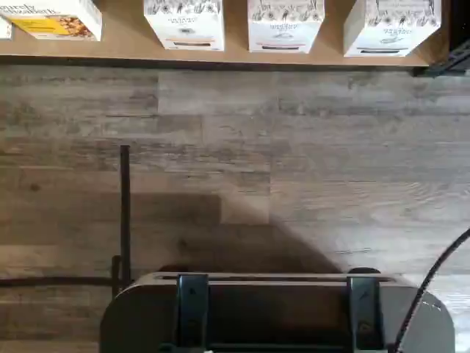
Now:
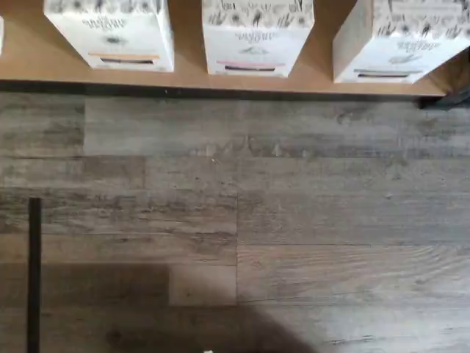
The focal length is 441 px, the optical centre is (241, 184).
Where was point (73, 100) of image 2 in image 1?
[150, 73]
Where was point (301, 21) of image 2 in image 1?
[315, 16]
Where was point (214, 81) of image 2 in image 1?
[253, 57]
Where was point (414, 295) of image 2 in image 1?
[404, 219]
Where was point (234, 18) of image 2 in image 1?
[269, 14]
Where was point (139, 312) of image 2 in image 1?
[199, 228]
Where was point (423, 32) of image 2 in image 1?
[400, 22]
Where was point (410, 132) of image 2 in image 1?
[405, 95]
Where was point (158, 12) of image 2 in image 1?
[218, 12]
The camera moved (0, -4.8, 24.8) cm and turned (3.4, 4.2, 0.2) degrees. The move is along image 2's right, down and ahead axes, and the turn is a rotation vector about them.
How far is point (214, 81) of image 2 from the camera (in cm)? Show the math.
Match in image 1: (253, 57)
Lens distortion: small
Without the rotation = (253, 57) rotated by (-3.4, -4.2, -0.2) degrees = (220, 85)
Disparity in x = 220 − 214 = 6 px, too small to triangulate
Depth by eye ≈ 66.1 cm
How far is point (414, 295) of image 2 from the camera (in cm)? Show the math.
Match in image 1: (404, 219)
Lens distortion: small
Without the rotation = (404, 219) rotated by (-3.4, -4.2, -0.2) degrees = (369, 244)
Disparity in y = 244 − 295 = -51 px
Pixels from centre = 244 − 184 = 60 px
Depth = (focal length × move down − pixels from centre × move ahead) ÷ disparity = (441 × (-4.8) − 60 × 24.8) ÷ (-51) = (-2116.8 − 1488) ÷ (-51) = -3604.8 ÷ (-51) = 70.7 cm
